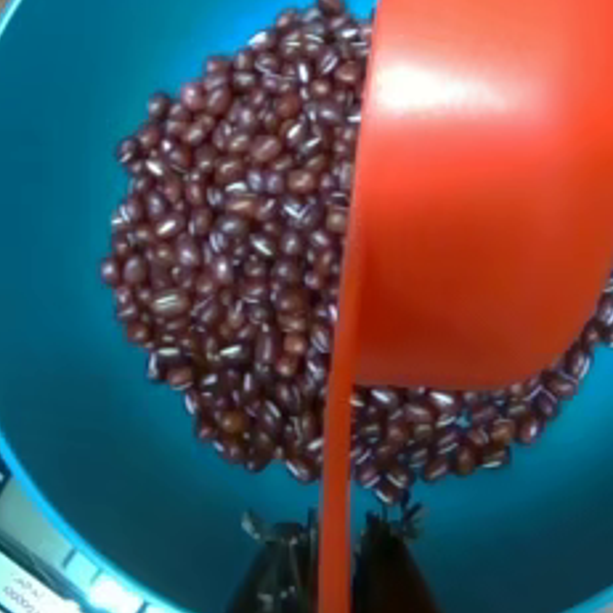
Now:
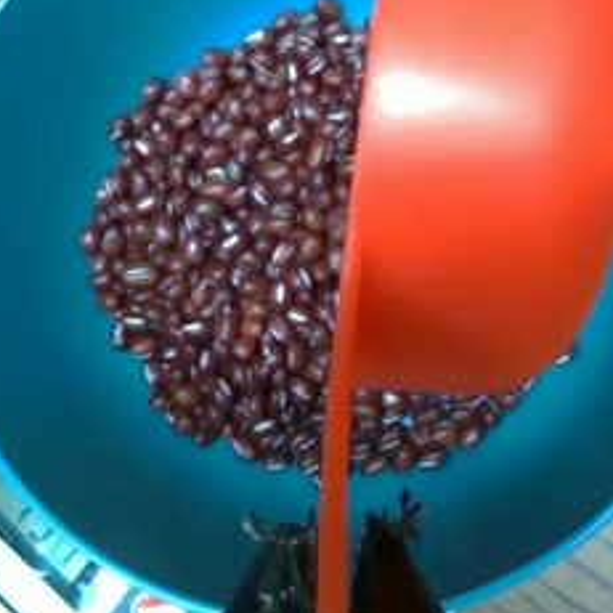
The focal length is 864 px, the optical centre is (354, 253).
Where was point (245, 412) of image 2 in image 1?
[296, 432]
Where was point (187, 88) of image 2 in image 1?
[193, 100]
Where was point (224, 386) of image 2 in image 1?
[272, 407]
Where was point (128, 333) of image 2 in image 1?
[163, 364]
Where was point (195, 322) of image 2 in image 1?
[233, 345]
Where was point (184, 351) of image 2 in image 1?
[225, 376]
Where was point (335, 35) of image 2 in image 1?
[342, 30]
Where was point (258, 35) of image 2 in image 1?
[261, 37]
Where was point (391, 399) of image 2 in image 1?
[443, 400]
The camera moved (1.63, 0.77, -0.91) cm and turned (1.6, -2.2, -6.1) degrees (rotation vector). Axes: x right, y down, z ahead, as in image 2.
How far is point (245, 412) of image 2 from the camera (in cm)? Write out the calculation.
Same point in image 1: (296, 432)
Lens distortion: small
With the camera's turn undone = (296, 432) rotated by (-1.6, 2.2, 6.1) degrees = (309, 451)
Shift in x = 309 − 245 = 64 px
Pixels from centre = 309 − 354 = -45 px
Depth = (focal length × move right − pixels from centre × move ahead) / shift = (864 × 1.63 − (-45) × (-0.91)) / 64 = (1408.32 − 40.95) / 64 = 1367.37 / 64 = 21.4 cm
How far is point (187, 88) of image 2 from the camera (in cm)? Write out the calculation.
Same point in image 1: (193, 100)
Lens distortion: small
With the camera's turn undone = (193, 100) rotated by (-1.6, 2.2, 6.1) degrees = (243, 111)
Shift in x = 243 − 187 = 56 px
Pixels from centre = 243 − 354 = -111 px
Depth = (focal length × move right − pixels from centre × move ahead) / shift = (864 × 1.63 − (-111) × (-0.91)) / 56 = (1408.32 − 101.01) / 56 = 1307.31 / 56 = 23.3 cm
